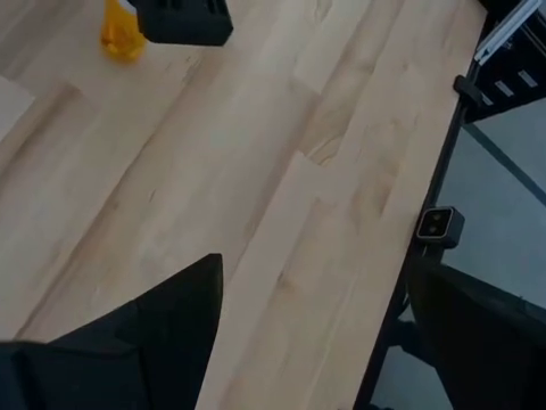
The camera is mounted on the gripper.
Query: Is the bottle still farther away than 40 cm along the line the tool tip is pointing? Write 1 for yes and 0 for no.
Result: 0
Query: how far to strafe and how far to raise or lower to aim at the bottle
Result: 15.9 cm left and 8.7 cm up.
